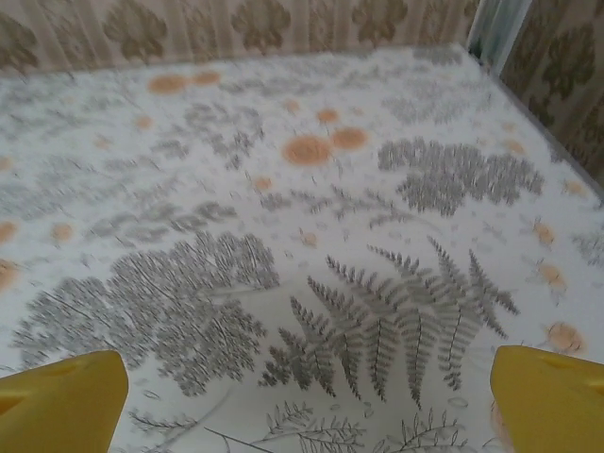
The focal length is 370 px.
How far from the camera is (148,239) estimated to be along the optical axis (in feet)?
0.830

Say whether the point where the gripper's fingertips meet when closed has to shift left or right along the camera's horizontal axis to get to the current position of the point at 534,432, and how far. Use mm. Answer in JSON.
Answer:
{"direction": "right", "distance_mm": 48}

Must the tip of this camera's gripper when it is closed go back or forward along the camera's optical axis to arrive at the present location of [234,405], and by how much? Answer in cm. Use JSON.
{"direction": "forward", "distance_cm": 9.3}

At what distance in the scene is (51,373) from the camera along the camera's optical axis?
0.078m

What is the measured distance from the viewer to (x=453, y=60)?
1.351 ft

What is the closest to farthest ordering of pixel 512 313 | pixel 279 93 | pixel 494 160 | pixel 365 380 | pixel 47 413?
pixel 47 413, pixel 365 380, pixel 512 313, pixel 494 160, pixel 279 93

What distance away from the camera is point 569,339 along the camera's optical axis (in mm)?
208

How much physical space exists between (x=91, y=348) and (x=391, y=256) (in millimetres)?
187

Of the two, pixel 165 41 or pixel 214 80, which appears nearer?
pixel 214 80

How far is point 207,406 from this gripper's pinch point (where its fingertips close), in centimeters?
11.9

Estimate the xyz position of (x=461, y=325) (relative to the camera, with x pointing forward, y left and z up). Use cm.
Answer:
(21.3, -9.1, -5.7)

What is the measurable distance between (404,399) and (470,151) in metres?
0.216

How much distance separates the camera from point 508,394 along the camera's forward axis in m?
0.088

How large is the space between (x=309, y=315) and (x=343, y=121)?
19.6 cm

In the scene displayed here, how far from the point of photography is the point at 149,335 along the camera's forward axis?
0.209m

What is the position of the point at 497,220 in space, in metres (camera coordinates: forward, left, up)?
(0.264, -0.139, 0.004)

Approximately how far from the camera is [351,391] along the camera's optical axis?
0.624 ft

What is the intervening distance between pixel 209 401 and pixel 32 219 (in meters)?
0.193

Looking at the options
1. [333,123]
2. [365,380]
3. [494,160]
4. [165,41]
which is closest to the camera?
[365,380]

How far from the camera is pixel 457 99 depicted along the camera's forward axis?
36.2cm

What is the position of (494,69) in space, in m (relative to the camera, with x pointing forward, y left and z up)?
(0.470, -0.245, 0.202)

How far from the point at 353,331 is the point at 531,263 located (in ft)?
0.425

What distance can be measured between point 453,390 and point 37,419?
0.605 feet

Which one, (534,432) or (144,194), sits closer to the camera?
(534,432)

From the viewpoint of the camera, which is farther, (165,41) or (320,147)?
(165,41)

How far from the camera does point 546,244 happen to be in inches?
9.82

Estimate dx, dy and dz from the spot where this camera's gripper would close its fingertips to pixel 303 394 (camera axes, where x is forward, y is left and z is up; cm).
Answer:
(9.6, 0.2, -5.1)
